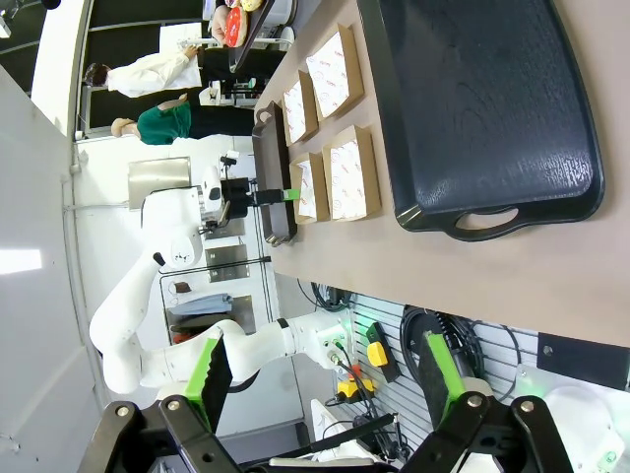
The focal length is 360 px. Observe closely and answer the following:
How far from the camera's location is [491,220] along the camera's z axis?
1.108ft

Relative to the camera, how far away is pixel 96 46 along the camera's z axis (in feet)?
10.596

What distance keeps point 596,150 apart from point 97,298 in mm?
4288

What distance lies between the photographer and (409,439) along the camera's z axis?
0.780m

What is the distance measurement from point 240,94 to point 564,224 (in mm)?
3009

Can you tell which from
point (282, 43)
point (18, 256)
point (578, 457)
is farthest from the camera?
point (282, 43)

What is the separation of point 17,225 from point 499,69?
3021mm

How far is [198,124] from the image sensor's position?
2.654 m

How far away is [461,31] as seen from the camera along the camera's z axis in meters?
0.319

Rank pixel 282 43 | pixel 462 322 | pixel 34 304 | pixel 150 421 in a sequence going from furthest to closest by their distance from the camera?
pixel 282 43
pixel 34 304
pixel 462 322
pixel 150 421

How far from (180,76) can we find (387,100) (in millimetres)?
2039

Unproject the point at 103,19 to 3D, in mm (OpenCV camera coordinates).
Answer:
(-2611, -2774, 3208)

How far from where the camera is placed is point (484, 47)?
0.979ft

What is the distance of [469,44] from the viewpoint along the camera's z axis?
1.035ft

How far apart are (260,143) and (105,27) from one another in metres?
3.911

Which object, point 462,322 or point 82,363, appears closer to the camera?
point 462,322

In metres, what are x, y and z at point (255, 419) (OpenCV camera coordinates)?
(-0.806, 2.333, 4.338)

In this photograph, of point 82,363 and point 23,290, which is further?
point 82,363

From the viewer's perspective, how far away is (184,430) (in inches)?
3.15

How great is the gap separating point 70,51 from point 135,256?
2578 millimetres

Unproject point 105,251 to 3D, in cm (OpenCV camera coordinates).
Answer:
(-235.8, 8.1, 353.5)

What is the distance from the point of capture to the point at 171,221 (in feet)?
2.309

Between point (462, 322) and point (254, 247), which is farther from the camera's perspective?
point (254, 247)
